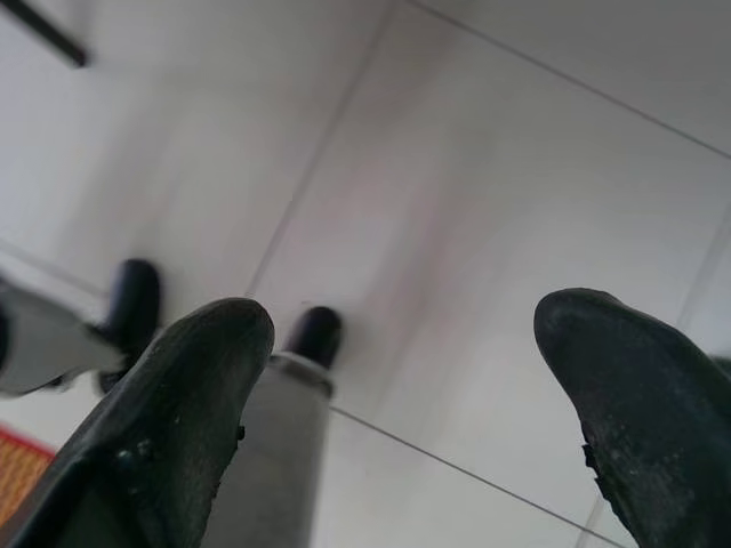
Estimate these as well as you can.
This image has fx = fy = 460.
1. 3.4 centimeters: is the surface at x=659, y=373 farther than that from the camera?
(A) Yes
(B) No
A
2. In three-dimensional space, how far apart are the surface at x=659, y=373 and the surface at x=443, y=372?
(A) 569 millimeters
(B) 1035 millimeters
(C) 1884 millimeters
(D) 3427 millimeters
A
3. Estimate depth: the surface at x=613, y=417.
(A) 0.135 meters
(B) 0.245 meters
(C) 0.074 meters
C
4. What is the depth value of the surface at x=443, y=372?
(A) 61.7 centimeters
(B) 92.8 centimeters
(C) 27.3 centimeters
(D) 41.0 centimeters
A
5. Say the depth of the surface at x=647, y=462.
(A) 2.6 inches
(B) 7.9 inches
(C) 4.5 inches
A
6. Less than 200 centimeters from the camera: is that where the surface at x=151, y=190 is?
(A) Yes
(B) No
A
